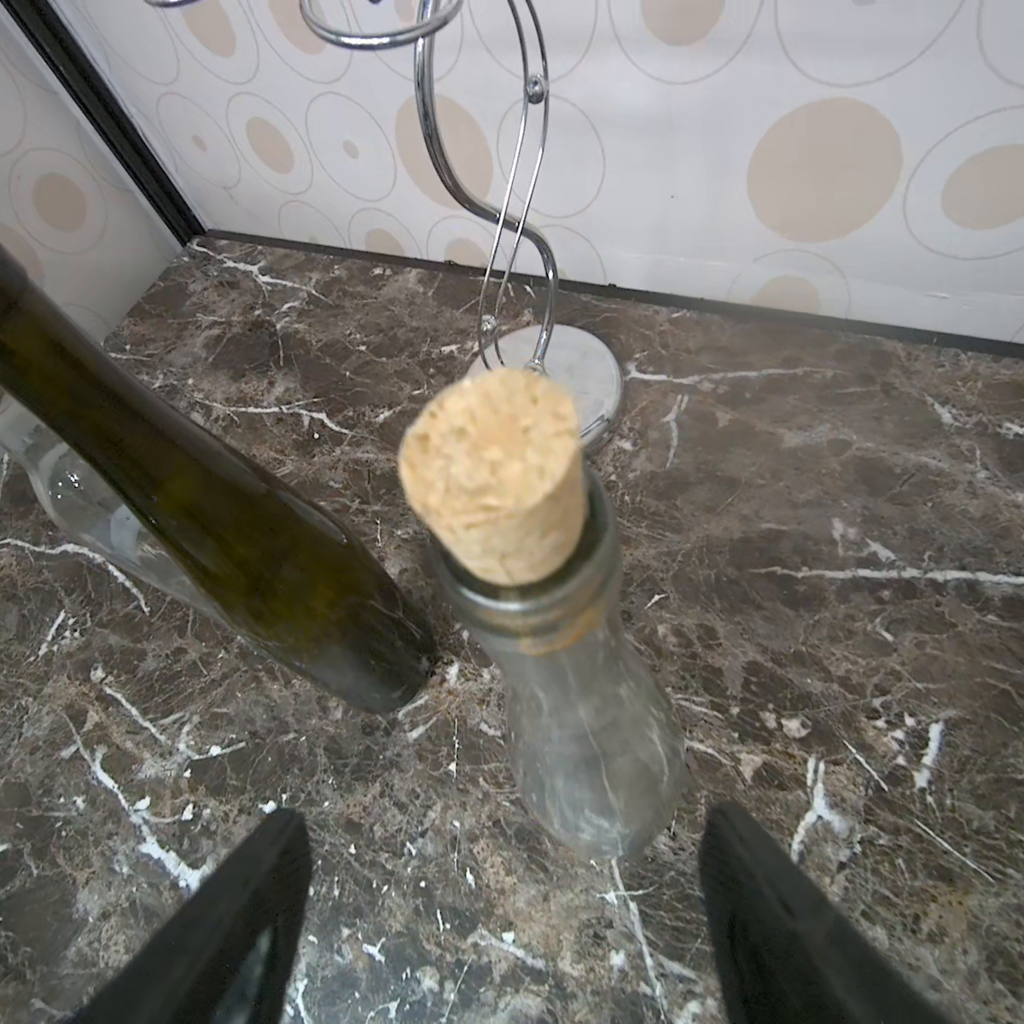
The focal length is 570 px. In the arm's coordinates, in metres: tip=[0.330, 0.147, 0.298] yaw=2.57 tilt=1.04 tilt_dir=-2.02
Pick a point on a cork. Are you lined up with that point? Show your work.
Cork: at (492, 478)
Going straight down, the gripper lands at: (608, 880)
Offset right in the image: about 0.009 m (measured parallel to the ground, though from here the point appears left of the landing spot)
Offset up in the image: about 0.030 m
Image right, in the arm's axes = (cos(yaw), sin(yaw)) = (cos(2.57), sin(2.57)) = (-0.841, 0.541)
Image up, in the arm's axes = (-sin(yaw), cos(yaw)) = (-0.541, -0.841)
Move = offset right * image right + offset up * image up = 0.009 * (-0.841, 0.541) + 0.030 * (-0.541, -0.841) = (-0.024, -0.020) m
Goal = tip + move = (0.330, 0.147) + (-0.024, -0.020) = (0.306, 0.127) m
Length of the move = sqrt((-0.024)^2 + (-0.020)^2) = 0.031 m
Lined up (within 0.02 m)? 0.031 >= 0.02, so no
